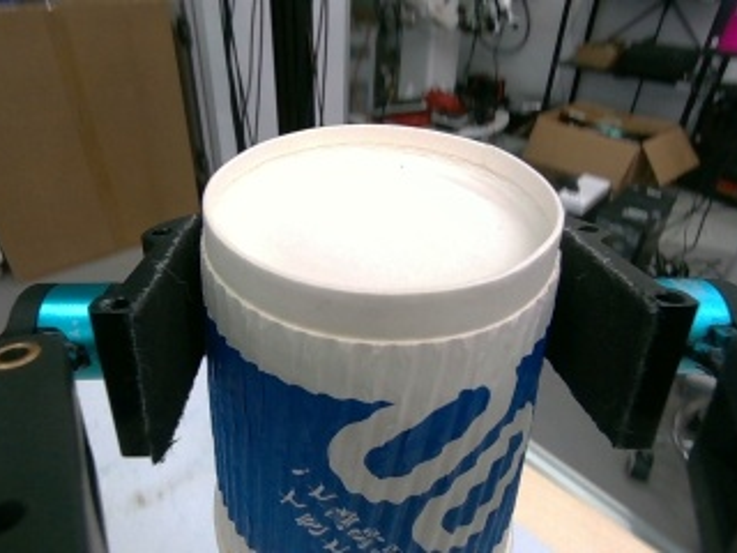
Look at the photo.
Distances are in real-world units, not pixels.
Tell me the distance between the point at (728, 374) and the point at (123, 252).
7.0 ft
Tell me the distance between the point at (604, 118) and the point at (586, 268).
9.2 ft
Tell me the distance between the point at (487, 49) and the point at (31, 279).
9.4 ft
Estimate the camera's range to the point at (31, 279).
Estimated at 5.8 ft.
camera to the point at (728, 374) distance pls
The camera is 0.2 ft from the point at (728, 374).
